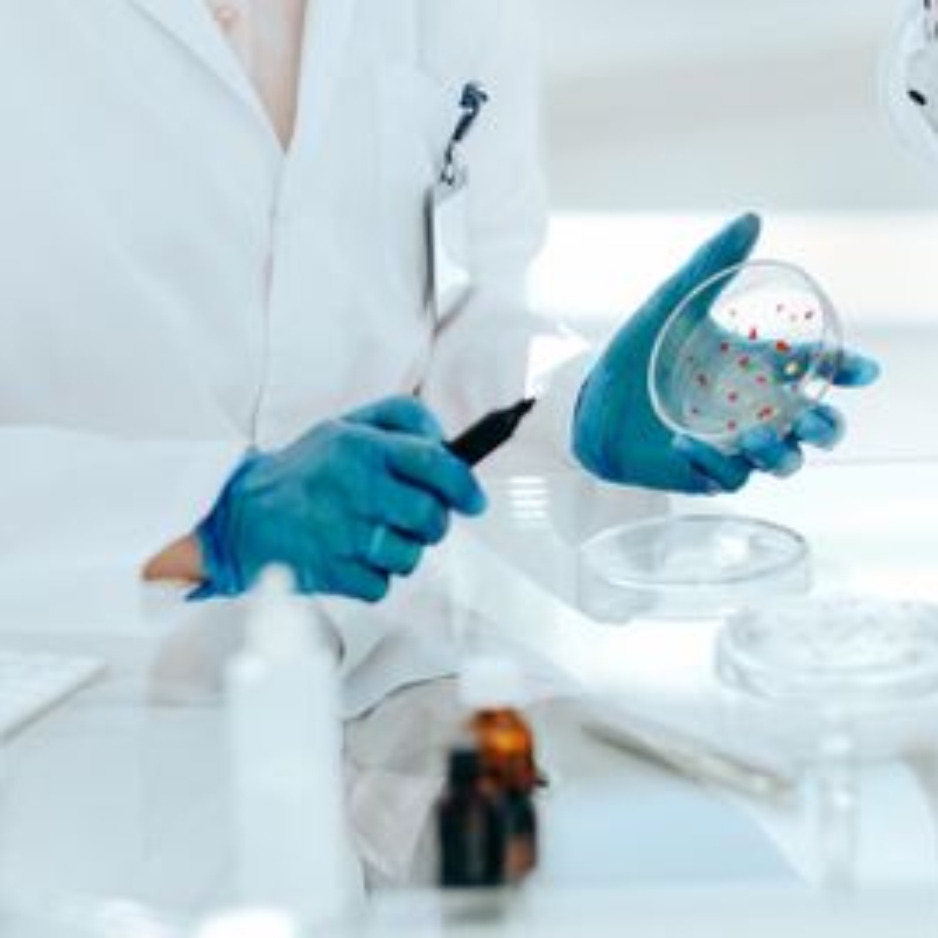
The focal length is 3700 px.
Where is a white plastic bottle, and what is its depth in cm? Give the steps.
Location: (288, 764)
Edge pixels: (271, 568), (302, 925)
Size in the image = sqrt((302 - 271)^2 + (925 - 568)^2) = 358 px
True size: about 11.5 cm
Distance from the camera = focal length * true size / size in the image = 3700 * 11.5 / 358 = 118.9 cm
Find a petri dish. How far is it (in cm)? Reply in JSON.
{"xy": [841, 652], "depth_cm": 137.4}
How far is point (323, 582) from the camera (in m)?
1.473
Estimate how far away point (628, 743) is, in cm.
135.9
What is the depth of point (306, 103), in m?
1.726
